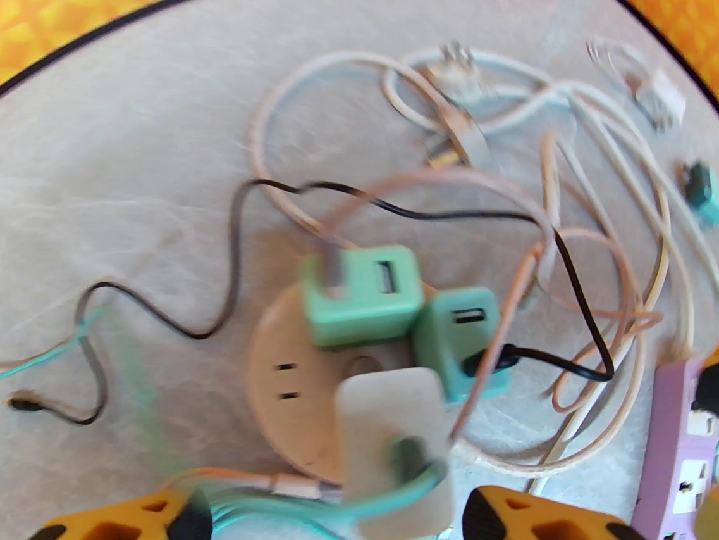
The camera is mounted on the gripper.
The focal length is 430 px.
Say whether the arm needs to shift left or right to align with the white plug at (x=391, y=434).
Right
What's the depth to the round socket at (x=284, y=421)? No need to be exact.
17 cm
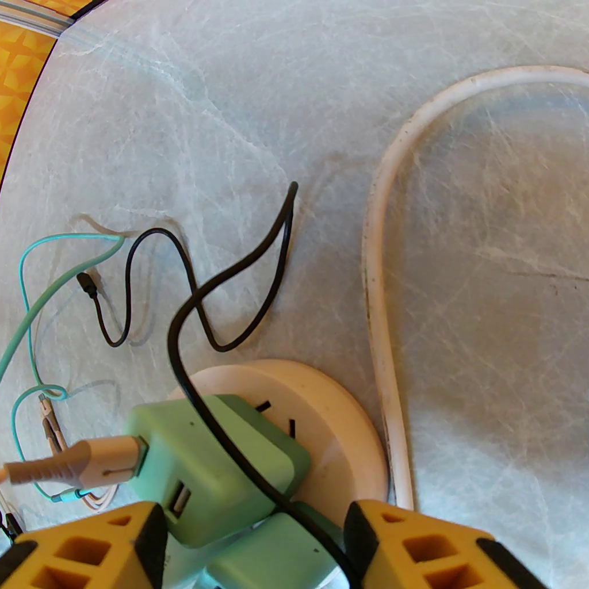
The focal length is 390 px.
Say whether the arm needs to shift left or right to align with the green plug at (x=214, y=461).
Left
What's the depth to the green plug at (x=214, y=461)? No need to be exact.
10 cm
